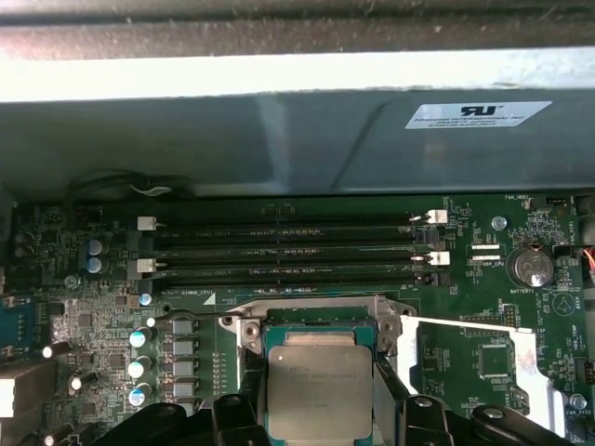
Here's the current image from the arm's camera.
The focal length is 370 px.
### For the cpu, the stationary target, which direction must the coin battery be moved horizontally in the image?
left

### Please state whether the coin battery is down or up from the cpu in the image frame.
up

### Considering only width, is the coin battery narrow enough to pass between fingers opened to 1.6 inches? (Y/N)
Y

